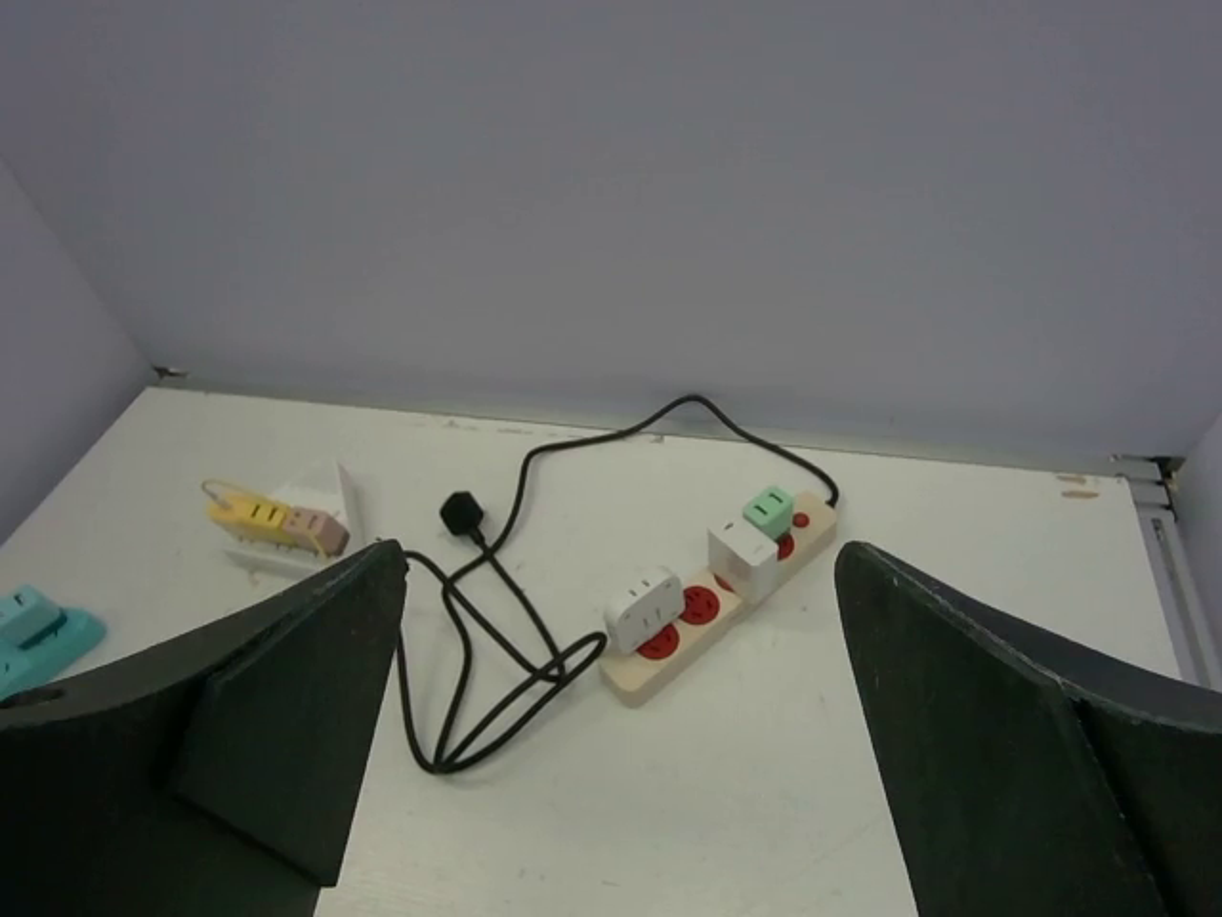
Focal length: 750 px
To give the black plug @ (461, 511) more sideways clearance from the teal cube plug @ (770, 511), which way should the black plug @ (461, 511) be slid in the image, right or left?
left
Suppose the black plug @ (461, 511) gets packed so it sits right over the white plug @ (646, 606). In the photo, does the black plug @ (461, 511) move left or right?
right
